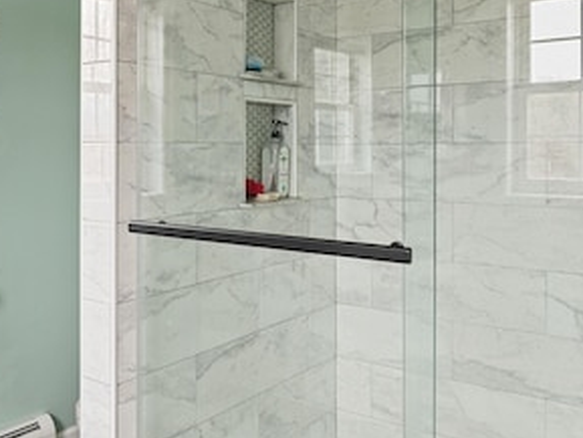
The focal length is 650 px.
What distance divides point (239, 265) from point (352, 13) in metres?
0.72

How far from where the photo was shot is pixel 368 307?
6.51ft

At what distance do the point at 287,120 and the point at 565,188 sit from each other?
849 mm

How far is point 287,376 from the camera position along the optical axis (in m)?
1.94

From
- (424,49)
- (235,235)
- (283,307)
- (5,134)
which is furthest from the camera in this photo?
(5,134)

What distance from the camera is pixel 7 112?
7.81ft

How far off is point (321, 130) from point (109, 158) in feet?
1.83

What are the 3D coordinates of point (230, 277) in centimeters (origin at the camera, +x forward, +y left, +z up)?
(170, 16, -15)

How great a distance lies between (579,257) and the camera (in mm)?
1909

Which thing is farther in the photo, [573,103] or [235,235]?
[573,103]

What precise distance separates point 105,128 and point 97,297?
1.37 feet

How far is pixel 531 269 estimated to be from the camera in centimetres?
197

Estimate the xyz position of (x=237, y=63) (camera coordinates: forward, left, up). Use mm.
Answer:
(1611, 140, 396)

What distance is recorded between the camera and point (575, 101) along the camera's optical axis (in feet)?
6.12

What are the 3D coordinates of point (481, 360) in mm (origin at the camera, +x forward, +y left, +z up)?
(2069, -574, -422)

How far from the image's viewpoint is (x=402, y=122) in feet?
4.70

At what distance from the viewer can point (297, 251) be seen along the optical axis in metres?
1.52

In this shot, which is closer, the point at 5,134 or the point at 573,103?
the point at 573,103

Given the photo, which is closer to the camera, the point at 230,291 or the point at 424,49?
the point at 424,49

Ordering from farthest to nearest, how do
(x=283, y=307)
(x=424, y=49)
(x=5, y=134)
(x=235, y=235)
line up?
(x=5, y=134)
(x=283, y=307)
(x=235, y=235)
(x=424, y=49)

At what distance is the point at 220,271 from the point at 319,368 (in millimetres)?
546

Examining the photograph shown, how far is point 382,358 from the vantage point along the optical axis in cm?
203

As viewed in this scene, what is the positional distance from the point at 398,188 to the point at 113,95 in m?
0.71
